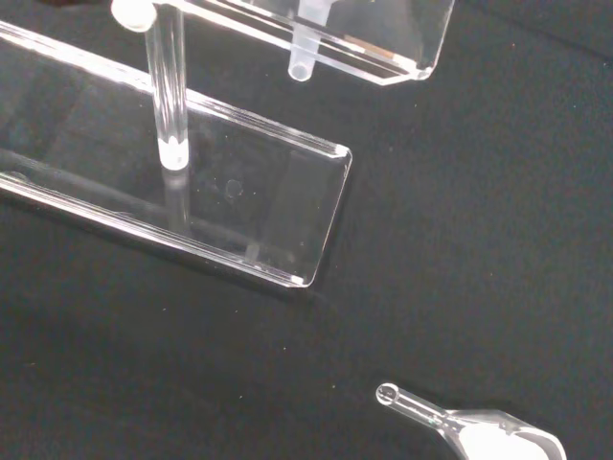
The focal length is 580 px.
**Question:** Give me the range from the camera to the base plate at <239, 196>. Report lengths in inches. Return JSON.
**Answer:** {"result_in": 13.6}

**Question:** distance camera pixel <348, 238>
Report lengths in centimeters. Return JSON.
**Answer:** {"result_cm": 34.9}

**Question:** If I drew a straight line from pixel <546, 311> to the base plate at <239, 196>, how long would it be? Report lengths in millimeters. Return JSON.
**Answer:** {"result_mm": 196}

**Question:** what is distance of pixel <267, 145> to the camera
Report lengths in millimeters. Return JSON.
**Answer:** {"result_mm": 362}

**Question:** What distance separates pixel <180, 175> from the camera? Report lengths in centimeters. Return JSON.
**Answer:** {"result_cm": 34.4}

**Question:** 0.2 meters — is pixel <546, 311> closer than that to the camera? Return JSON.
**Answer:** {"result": false}

